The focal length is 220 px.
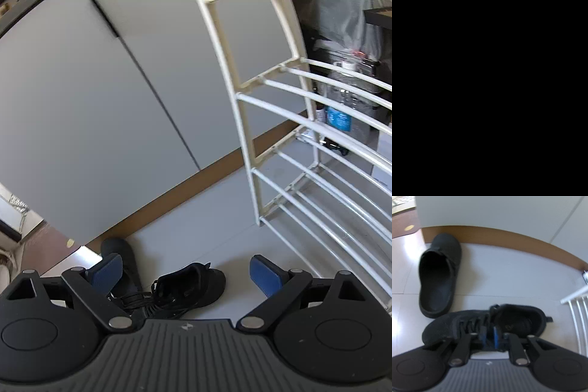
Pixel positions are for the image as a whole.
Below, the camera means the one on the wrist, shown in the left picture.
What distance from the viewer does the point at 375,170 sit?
0.47m

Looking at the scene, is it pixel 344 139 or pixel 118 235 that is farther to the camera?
pixel 118 235

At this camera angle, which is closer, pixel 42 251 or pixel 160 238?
pixel 160 238

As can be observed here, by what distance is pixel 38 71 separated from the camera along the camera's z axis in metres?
0.34

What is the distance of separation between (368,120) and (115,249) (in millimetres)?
703

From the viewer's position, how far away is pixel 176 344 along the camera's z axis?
1.86 inches

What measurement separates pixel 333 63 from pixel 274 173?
471 mm

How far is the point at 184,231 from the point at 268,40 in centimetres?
62.6

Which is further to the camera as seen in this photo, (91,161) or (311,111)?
(91,161)

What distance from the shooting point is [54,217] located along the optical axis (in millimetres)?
593

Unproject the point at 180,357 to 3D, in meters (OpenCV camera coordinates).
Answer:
(-0.003, 0.038, 0.043)

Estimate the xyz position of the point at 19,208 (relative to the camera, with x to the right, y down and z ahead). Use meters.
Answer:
(-1.328, 0.078, 1.304)

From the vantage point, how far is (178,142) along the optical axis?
1.977 feet

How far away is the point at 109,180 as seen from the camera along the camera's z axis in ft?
1.95

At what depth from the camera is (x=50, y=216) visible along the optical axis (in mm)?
584

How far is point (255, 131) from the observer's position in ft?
2.21

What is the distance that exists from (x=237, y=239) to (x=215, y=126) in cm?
32.0
